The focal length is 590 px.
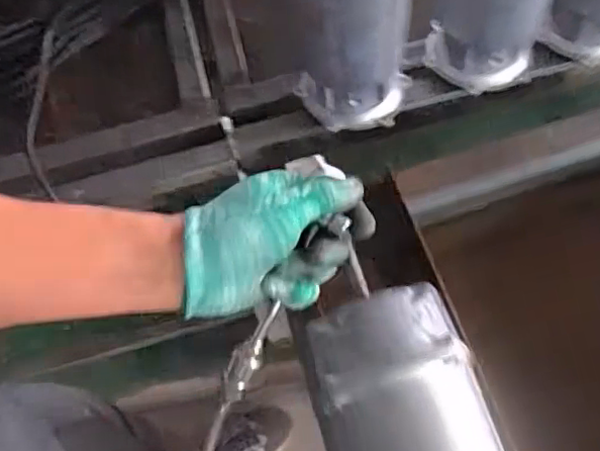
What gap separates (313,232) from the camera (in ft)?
1.347

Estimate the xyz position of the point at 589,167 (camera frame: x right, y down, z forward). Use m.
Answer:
(0.359, -0.072, 0.711)

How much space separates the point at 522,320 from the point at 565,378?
0.095m

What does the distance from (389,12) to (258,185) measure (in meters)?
0.277

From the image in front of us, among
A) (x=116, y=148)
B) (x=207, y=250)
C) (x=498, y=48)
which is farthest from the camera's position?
(x=116, y=148)

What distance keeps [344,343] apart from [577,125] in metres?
0.427

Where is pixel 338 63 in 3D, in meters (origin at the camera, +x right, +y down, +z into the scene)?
(0.043, -0.174, 0.625)

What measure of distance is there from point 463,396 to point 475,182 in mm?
313

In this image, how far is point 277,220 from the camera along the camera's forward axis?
37.4cm

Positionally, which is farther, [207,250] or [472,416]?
[472,416]

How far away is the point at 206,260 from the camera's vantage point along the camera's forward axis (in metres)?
0.369

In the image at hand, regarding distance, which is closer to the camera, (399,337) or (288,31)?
(399,337)

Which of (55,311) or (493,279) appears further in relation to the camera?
(493,279)

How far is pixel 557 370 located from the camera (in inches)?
31.12

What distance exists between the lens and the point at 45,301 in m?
0.385

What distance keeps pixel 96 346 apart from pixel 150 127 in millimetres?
710

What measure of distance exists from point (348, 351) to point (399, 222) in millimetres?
231

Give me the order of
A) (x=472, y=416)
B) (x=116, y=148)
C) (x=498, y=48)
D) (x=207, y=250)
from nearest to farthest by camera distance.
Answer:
(x=207, y=250), (x=472, y=416), (x=498, y=48), (x=116, y=148)

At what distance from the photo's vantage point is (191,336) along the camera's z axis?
1.294m

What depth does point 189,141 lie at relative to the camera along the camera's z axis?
737 millimetres

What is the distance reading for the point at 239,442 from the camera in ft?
4.057

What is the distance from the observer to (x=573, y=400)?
30.77 inches

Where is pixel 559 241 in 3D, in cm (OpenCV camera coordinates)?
(34.0, 2.0, 75.6)
